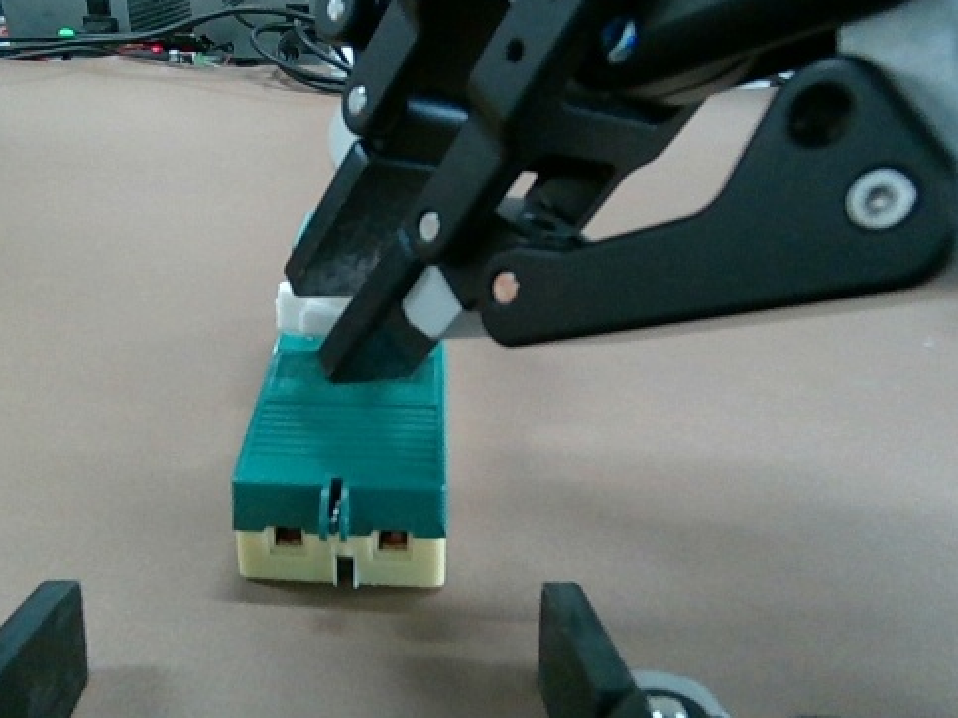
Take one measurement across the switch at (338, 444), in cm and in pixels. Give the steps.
Real size ≈ 4.2 cm
Edge pixels: (244, 444), (445, 444)
Size in pixels = 445 − 244 = 201 px
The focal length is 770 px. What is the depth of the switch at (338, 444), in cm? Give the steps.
Distance from the camera = focal length × real size / size in pixels = 770 × 4.2 / 201 = 16.1 cm
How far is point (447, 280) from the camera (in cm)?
13.8
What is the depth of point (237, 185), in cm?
38.7
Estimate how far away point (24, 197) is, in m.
0.368
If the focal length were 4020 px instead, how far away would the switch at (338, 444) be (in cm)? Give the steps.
Distance from the camera = focal length × real size / size in pixels = 4020 × 4.2 / 201 = 84.0 cm
